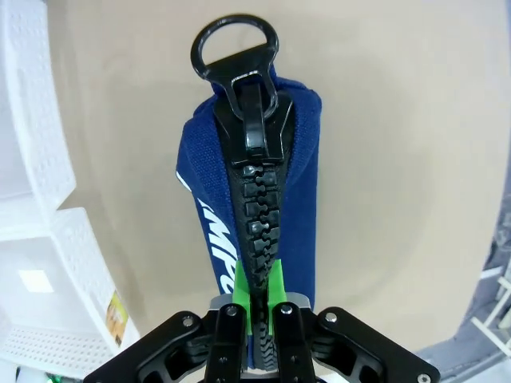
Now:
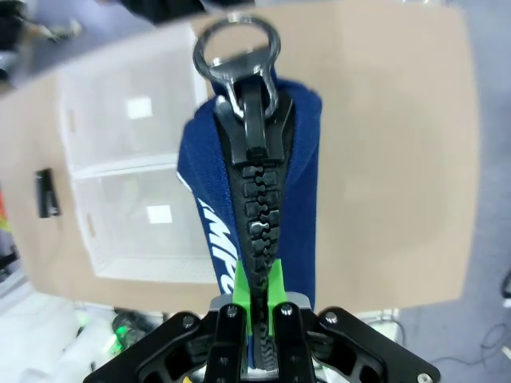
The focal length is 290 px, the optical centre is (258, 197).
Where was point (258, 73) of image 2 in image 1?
moved
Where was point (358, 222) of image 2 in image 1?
[332, 282]
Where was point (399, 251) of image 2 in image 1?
[389, 307]
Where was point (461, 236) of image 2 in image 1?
[471, 274]
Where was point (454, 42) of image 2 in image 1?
out of view
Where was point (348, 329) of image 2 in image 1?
on the gripper
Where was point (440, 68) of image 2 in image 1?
[470, 31]
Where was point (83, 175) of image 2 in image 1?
out of view
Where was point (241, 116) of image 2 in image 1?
moved
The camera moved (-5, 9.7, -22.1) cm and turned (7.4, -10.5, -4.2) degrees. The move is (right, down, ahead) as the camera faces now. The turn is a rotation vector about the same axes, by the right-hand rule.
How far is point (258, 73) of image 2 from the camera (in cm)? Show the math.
In image 1: it moved, so can't triangulate
Estimated depth ≈ 11.4 cm
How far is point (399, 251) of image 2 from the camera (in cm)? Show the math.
In image 1: (389, 307)
Lens distortion: too large to triangulate
Estimated depth ≈ 49.9 cm
